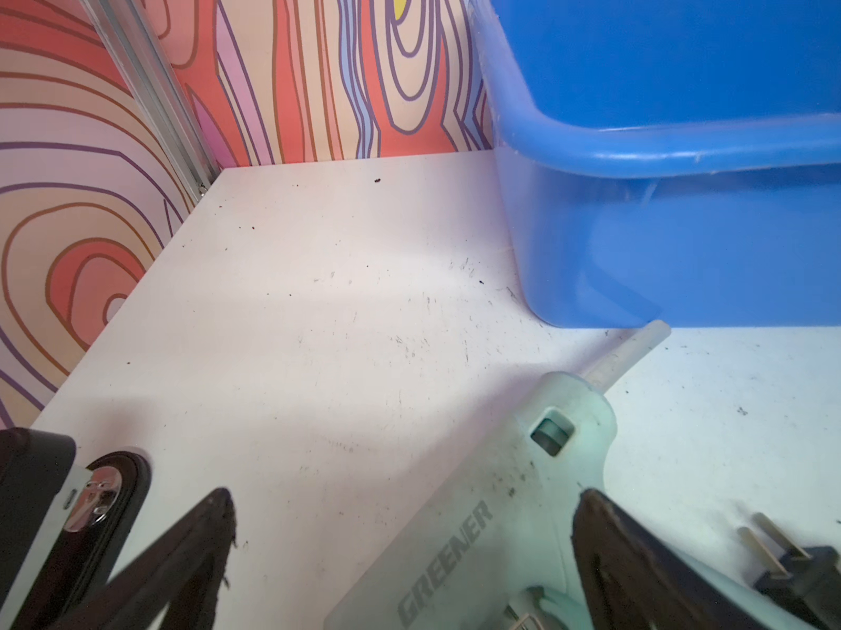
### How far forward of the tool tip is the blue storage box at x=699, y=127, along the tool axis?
6.6 centimeters along the approach axis.

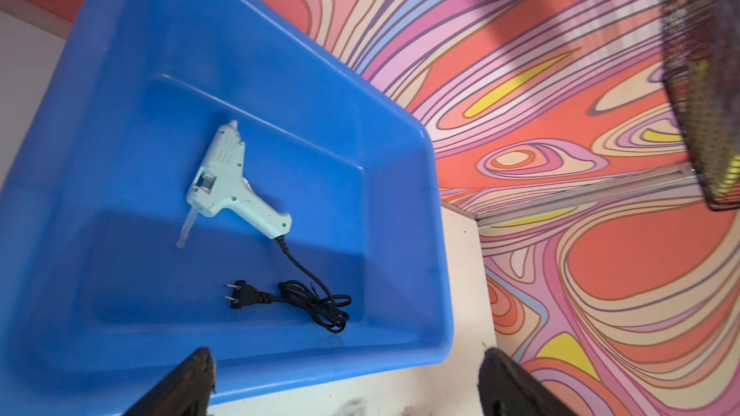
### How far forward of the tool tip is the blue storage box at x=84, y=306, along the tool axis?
9.9 centimeters along the approach axis.

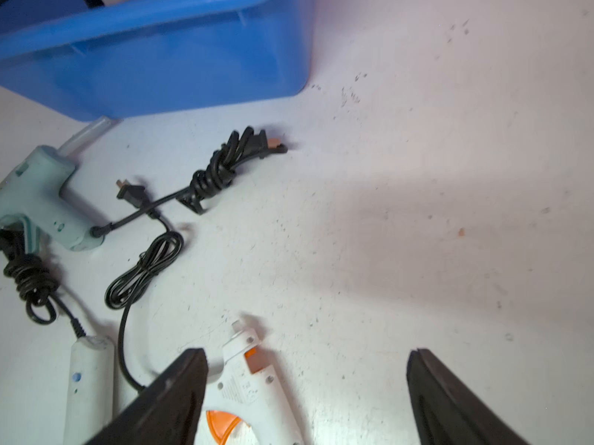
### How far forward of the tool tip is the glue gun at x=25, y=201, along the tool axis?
20.9 centimeters along the approach axis.

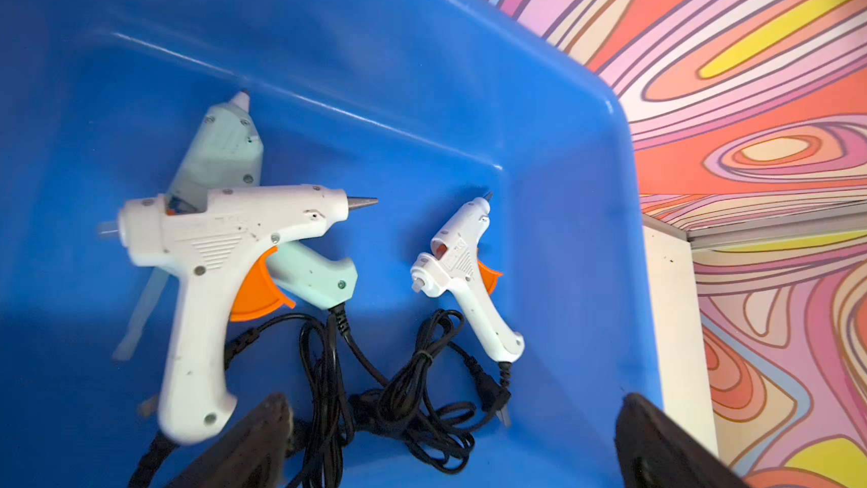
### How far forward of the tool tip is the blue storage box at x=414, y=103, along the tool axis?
22.1 centimeters along the approach axis.

